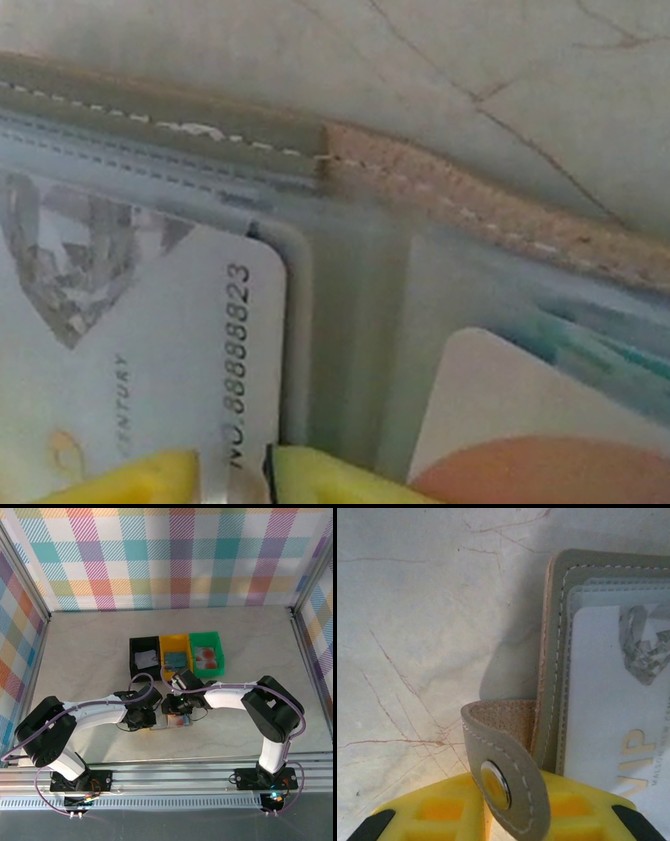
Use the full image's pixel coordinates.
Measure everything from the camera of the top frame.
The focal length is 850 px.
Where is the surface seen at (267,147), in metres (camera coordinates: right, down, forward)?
(-0.007, -0.011, 0.089)

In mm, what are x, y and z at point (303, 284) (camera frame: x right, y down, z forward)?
(-3, 3, 89)

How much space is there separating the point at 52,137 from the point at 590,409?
0.065m

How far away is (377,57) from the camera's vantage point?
0.275ft

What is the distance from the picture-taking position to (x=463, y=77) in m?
0.080

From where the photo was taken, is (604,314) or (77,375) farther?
(77,375)

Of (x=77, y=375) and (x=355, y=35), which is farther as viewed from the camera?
(x=77, y=375)

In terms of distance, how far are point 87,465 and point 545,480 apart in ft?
0.204

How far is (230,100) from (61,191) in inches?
0.97

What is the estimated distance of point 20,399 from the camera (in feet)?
0.378

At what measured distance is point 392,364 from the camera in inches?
3.49

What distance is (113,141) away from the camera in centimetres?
9.5

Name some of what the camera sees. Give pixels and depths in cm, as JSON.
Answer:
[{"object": "whitish-grey credit card", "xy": [98, 325], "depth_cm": 10.3}, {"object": "reddish-pink card", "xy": [594, 498], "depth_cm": 7.8}]

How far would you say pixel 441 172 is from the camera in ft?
0.269

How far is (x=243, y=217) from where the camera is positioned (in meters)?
0.090

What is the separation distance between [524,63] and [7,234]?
0.068 m

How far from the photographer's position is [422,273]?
8.4 centimetres
